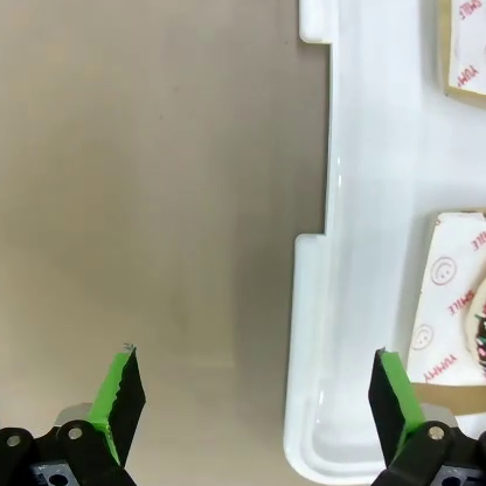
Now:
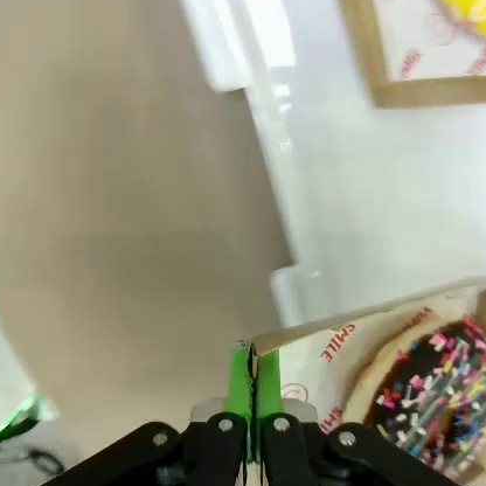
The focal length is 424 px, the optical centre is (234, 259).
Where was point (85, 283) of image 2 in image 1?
[74, 211]
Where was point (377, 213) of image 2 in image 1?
[408, 203]
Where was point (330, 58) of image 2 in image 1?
[403, 48]
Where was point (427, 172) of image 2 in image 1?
[459, 176]
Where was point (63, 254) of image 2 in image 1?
[60, 172]
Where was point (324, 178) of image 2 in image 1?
[369, 155]
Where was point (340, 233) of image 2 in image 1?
[369, 214]
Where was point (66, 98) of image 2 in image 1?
[128, 6]
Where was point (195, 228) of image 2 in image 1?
[222, 175]
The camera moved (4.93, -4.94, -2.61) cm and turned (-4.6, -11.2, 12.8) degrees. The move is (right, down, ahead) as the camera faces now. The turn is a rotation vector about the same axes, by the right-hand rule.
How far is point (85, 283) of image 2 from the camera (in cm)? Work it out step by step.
In image 1: (74, 211)
Lens distortion: too large to triangulate
Depth ≈ 28.6 cm
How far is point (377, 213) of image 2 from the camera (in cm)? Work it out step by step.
In image 1: (408, 203)
Lens distortion: too large to triangulate
Depth ≈ 22.7 cm
